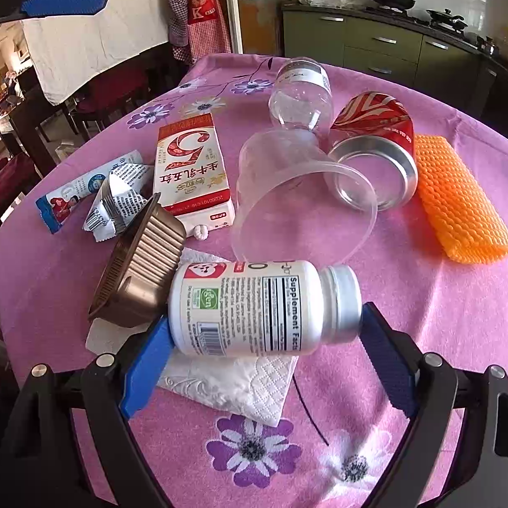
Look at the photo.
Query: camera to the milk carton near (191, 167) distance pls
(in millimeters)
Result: 171 mm.
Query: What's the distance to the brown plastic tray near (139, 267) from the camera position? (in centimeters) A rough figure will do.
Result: 10 cm.
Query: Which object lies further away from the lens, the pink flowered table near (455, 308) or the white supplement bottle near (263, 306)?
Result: The pink flowered table.
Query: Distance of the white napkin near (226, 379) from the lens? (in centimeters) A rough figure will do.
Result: 12 cm.
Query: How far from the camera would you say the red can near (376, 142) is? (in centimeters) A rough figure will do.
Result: 13 cm.
